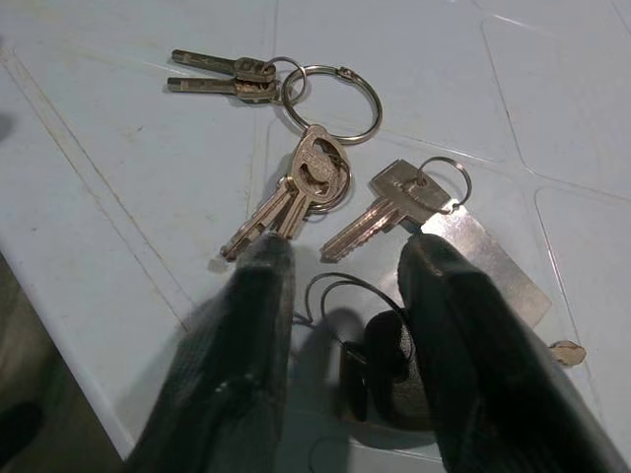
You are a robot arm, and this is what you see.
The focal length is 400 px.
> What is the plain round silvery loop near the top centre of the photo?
It is a metal split or hinged ring, linked to a smaller ring.
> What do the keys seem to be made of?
Metal
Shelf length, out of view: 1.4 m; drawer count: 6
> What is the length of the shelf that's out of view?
1.4 m
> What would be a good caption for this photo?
Dark gripper fingers reach over several items scattered on a pale surface.
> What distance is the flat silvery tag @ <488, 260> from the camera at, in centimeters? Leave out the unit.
13.9
